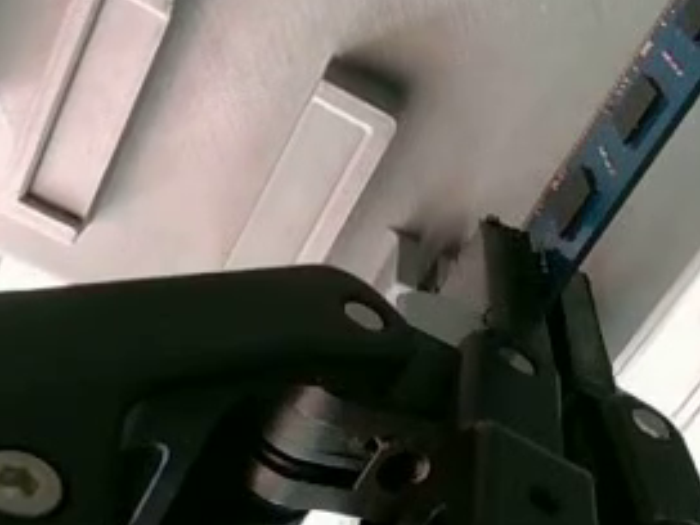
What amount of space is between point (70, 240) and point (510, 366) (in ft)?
0.414

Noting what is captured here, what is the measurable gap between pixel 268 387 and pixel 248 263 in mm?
116

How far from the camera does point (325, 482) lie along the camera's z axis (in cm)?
11.7

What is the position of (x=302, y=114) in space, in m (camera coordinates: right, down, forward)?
(-0.009, -0.029, 0.207)

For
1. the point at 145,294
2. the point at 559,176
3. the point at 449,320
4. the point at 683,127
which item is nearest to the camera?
the point at 145,294

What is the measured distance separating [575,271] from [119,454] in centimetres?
8.8

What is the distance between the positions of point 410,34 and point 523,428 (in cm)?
11.7

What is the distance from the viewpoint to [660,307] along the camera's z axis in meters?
0.233

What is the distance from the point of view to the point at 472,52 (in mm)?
209

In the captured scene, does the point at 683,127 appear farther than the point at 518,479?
Yes

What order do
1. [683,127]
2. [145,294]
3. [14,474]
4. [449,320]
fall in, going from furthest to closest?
[683,127] → [449,320] → [145,294] → [14,474]

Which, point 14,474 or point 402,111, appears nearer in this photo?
point 14,474

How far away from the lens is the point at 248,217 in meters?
0.228

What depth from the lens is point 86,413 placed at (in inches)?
3.42

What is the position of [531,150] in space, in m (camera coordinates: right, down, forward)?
(0.039, -0.023, 0.216)

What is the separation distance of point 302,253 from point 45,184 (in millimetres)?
55

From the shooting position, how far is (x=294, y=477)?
0.379 feet

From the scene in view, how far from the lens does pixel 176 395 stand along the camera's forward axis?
0.318 ft

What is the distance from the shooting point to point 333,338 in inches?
4.42

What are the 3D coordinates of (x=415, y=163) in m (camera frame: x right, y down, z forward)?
(0.014, -0.021, 0.220)

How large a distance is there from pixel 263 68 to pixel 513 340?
4.00 inches

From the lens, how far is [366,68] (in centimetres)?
21.2
